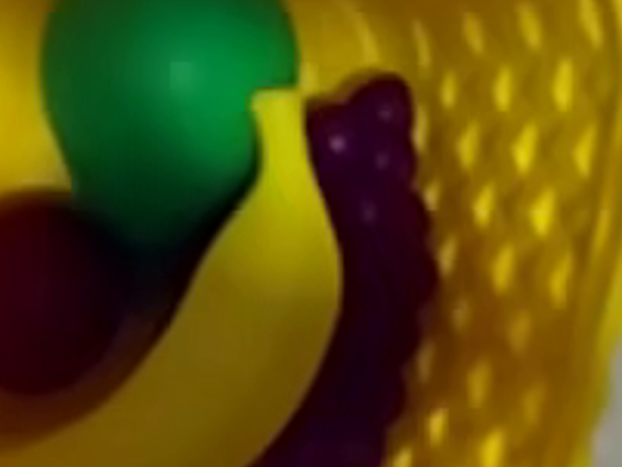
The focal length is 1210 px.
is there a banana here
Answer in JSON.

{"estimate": true}

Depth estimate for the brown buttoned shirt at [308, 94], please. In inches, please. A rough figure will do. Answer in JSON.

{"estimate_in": null}

